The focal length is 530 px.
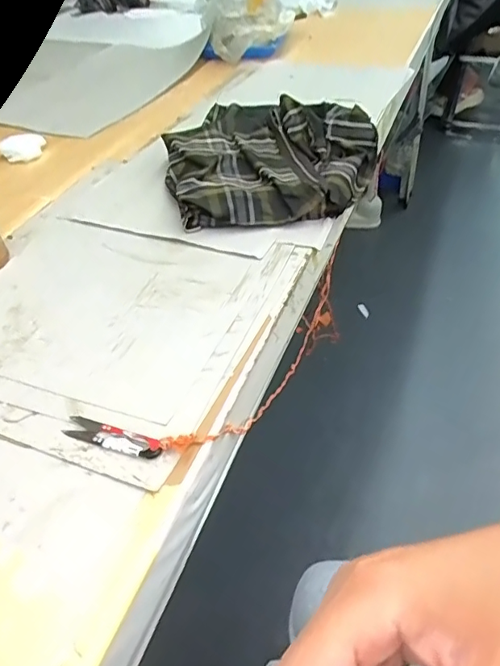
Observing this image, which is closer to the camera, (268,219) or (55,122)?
(268,219)

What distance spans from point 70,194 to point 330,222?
1.399 feet

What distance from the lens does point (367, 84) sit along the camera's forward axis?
100.1 centimetres

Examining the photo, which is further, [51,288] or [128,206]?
[128,206]

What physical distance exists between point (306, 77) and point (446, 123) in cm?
138.8

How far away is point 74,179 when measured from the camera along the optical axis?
2.918 feet

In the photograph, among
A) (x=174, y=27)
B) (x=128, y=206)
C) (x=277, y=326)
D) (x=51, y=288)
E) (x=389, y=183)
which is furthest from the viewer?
(x=389, y=183)

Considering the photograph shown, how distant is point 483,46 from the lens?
202.8 cm

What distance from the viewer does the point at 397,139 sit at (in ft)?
5.647

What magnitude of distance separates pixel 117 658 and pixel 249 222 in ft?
1.727

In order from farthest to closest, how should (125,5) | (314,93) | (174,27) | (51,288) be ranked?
(125,5)
(174,27)
(314,93)
(51,288)

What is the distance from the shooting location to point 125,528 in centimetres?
42.6

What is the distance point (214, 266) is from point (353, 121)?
0.353 m

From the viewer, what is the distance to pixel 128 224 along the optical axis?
2.543 feet

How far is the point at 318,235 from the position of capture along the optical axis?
2.340 ft

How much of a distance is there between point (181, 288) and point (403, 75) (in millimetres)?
723

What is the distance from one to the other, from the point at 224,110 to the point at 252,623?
1.033m

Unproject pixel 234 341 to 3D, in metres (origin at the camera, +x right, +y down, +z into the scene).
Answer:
(-0.017, 0.009, 0.572)

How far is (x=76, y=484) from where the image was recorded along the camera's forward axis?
46.1 centimetres

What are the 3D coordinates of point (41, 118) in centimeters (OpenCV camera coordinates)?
(-58.6, -60.2, 147.7)

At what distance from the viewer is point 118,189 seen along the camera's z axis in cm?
84.6

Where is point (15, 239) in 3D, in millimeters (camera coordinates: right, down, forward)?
(-343, -137, 770)

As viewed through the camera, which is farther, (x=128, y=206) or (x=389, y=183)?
(x=389, y=183)
